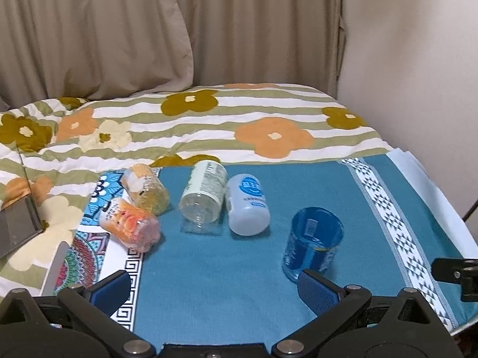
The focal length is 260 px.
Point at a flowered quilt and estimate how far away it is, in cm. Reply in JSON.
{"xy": [183, 128], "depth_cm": 97.7}
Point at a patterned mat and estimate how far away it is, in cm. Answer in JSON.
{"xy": [93, 250], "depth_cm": 37.5}
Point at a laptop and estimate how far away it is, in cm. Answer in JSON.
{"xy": [13, 222], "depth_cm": 67.8}
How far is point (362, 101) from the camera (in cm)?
103.9
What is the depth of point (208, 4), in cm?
101.9
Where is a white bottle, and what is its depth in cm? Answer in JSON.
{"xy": [247, 200], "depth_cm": 35.2}
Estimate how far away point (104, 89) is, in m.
1.377
